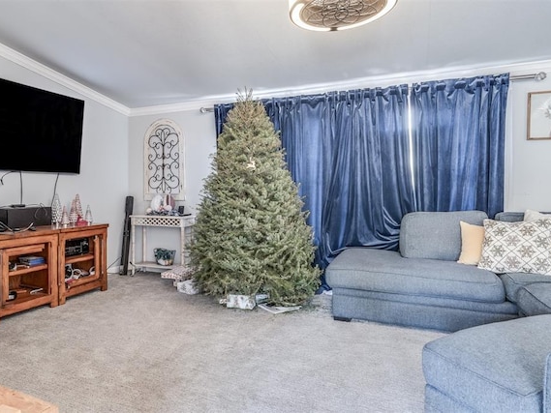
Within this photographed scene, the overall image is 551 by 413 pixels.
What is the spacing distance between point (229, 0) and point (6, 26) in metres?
1.80

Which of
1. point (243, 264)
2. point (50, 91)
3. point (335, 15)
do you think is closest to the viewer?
point (335, 15)

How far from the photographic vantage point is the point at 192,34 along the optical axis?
2553mm

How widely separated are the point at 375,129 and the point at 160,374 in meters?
2.84

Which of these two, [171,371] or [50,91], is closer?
[171,371]

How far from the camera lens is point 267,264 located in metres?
2.82

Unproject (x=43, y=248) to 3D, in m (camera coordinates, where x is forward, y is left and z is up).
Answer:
(2.81, 2.00, -0.36)

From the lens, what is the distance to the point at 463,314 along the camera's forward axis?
236cm

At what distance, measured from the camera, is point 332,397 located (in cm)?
163

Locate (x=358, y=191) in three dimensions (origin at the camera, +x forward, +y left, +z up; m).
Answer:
(3.41, -0.85, 0.15)

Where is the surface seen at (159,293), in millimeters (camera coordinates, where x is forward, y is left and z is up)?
(3334, 1181, -885)

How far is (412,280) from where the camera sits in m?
2.41

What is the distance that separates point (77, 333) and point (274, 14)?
2642 mm

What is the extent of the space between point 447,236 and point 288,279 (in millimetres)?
1409

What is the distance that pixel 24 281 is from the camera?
121 inches

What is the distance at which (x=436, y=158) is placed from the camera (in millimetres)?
3192

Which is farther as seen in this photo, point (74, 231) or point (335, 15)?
point (74, 231)

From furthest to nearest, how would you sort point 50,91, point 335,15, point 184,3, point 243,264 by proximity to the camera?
point 50,91, point 243,264, point 184,3, point 335,15

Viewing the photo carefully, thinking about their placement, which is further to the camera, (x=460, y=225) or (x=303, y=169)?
(x=303, y=169)

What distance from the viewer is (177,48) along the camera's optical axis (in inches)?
110

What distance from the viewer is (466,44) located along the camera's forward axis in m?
2.71

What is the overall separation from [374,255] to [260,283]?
3.33 feet

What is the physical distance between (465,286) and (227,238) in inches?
71.1
